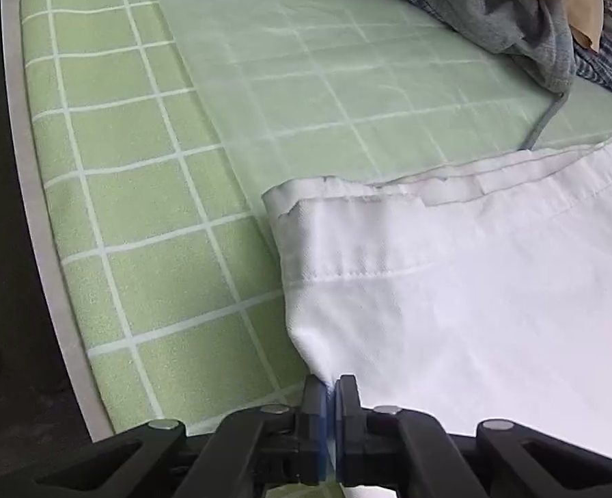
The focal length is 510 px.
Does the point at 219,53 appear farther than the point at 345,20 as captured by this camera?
No

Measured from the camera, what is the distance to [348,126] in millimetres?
267

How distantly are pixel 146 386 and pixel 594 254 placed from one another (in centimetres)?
24.8

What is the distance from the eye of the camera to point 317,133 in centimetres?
25.8

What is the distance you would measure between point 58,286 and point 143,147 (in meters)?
0.08

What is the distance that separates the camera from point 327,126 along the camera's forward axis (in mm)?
262

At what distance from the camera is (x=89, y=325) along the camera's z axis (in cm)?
18.2

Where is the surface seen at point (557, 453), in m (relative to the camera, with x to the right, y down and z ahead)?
(0.045, 0.037, 0.079)

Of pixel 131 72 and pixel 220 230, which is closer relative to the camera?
pixel 220 230

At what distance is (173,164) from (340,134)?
0.291 ft

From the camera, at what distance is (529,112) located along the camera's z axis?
1.083 feet

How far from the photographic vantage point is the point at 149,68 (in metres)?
0.25

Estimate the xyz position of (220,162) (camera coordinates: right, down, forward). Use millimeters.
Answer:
(-40, -40, 233)

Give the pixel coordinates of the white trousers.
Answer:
(507, 308)

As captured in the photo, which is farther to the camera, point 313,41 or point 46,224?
point 313,41

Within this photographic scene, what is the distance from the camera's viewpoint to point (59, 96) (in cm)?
22.0

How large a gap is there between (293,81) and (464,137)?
0.352 ft

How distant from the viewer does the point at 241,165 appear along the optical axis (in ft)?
0.77

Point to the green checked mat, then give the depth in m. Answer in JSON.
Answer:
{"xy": [140, 206], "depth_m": 0.211}
